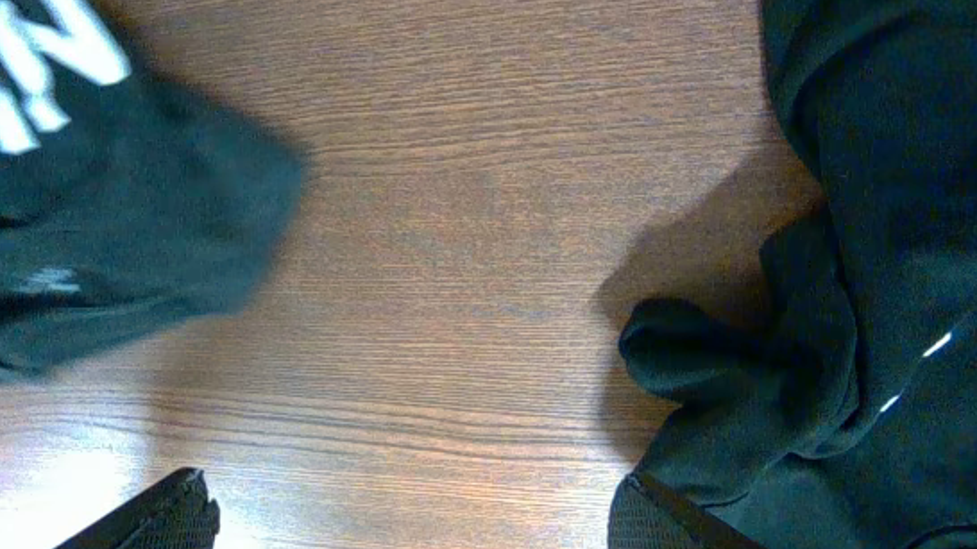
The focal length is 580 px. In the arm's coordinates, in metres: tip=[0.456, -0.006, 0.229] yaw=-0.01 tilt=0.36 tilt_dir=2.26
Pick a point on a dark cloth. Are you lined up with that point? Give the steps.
Dark cloth: at (822, 440)
Going straight down, the gripper lands at: (513, 287)
Gap right in the image ~ 0.129 m
Gap up in the image ~ -0.046 m
Image right, in the arm's axes = (cos(yaw), sin(yaw)) = (cos(-0.01), sin(-0.01)) = (1.000, -0.010)
Image up, in the arm's axes = (-sin(yaw), cos(yaw)) = (0.010, 1.000)
Move = gap right * image right + gap up * image up = 0.129 * (1.000, -0.010) + (-0.046) * (0.010, 1.000) = (0.129, -0.047) m
Target = tip + move = (0.456, -0.006) + (0.129, -0.047) = (0.585, -0.053) m
Distance to move = sqrt(0.129**2 + (-0.047)**2) = 0.137 m
Lined up (within 0.02 m)? 0.137 >= 0.02, so no
